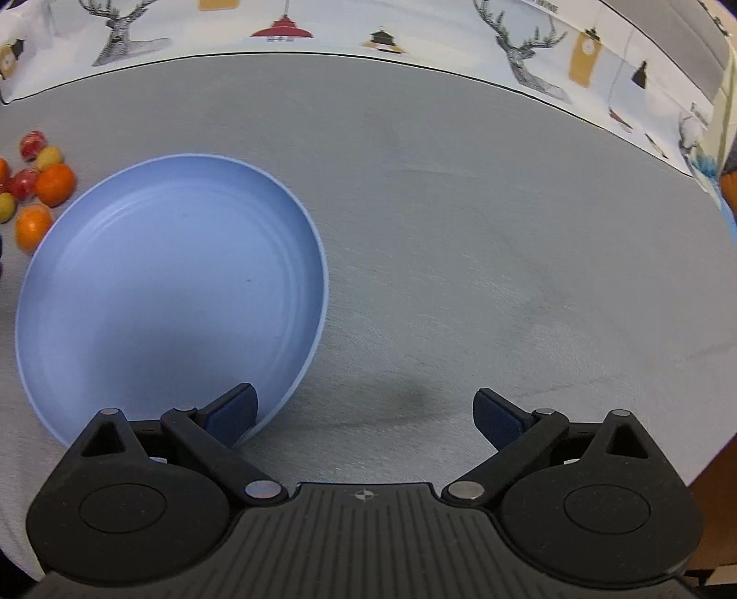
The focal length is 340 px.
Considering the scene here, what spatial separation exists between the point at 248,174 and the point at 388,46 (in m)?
0.31

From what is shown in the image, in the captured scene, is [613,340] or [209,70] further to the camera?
[209,70]

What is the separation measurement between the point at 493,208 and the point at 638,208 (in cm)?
24.8

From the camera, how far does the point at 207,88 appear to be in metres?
0.23

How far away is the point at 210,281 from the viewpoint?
0.15 metres

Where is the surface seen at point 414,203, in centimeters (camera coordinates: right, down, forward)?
(3.3, -6.8, 21.6)

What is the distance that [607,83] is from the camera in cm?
42.7

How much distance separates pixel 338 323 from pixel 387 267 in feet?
0.15

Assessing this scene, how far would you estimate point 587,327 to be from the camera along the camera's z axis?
0.20 metres

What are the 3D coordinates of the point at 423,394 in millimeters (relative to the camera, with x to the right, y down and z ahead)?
(29, 41, 163)

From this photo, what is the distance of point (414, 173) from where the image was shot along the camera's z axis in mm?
230

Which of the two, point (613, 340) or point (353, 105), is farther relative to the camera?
point (353, 105)

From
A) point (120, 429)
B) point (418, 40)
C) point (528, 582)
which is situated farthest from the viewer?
point (418, 40)

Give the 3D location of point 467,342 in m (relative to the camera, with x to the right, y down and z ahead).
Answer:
(0.055, 0.018, 0.180)

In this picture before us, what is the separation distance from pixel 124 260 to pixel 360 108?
0.702ft

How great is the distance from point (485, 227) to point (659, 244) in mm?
264

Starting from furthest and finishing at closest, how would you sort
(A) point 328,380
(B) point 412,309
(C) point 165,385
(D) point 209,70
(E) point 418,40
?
(E) point 418,40 → (D) point 209,70 → (B) point 412,309 → (A) point 328,380 → (C) point 165,385

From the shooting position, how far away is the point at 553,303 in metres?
0.21

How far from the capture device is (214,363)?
0.440 ft

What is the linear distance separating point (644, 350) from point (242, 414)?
0.934ft

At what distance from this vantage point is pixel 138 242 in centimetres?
14.8

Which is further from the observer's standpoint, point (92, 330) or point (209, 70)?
point (209, 70)

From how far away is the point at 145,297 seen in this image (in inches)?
5.50
